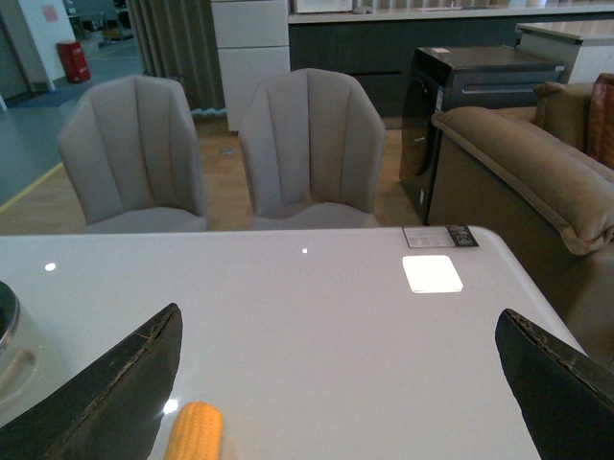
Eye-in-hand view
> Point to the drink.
not found
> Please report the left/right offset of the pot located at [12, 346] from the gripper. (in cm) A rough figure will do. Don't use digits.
thirty centimetres left
